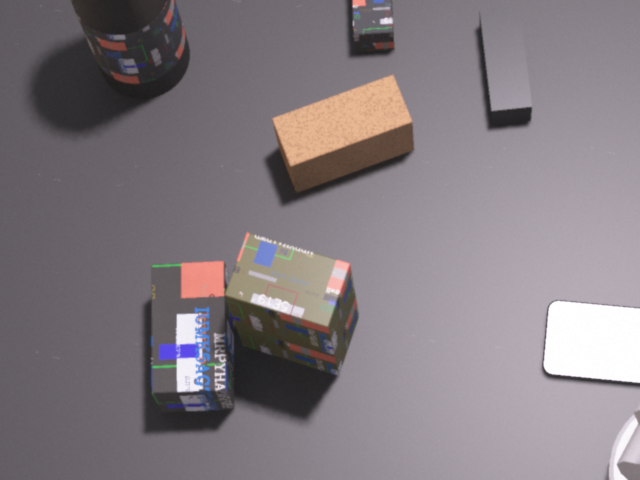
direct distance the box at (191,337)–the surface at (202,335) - 0.01 metres.
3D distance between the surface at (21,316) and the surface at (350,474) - 0.34 metres.
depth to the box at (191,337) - 1.93 metres.
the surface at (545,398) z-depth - 1.97 metres.
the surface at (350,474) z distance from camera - 1.96 metres.
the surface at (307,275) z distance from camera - 1.84 metres.
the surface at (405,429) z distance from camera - 1.97 metres.
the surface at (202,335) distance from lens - 1.93 metres.
